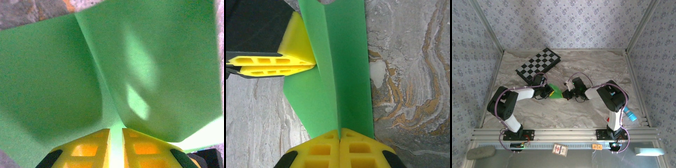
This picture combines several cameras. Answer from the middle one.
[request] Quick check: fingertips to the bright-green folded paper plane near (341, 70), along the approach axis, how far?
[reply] Approximately 4.0 centimetres.
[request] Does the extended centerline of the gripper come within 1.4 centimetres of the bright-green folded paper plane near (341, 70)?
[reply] no
